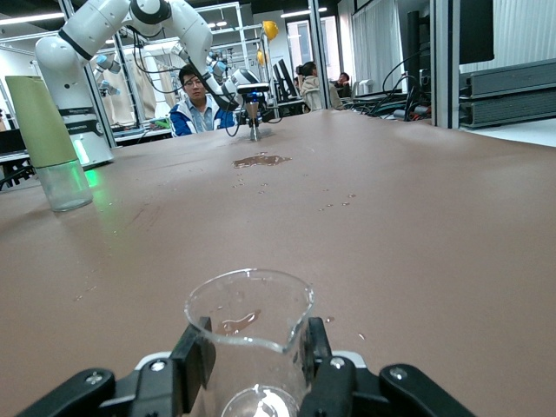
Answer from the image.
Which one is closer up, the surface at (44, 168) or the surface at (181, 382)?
surface at (181, 382)

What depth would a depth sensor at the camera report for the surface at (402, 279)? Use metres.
0.246

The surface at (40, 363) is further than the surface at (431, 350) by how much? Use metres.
0.043

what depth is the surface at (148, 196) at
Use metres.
0.616

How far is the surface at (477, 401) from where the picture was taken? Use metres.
0.149

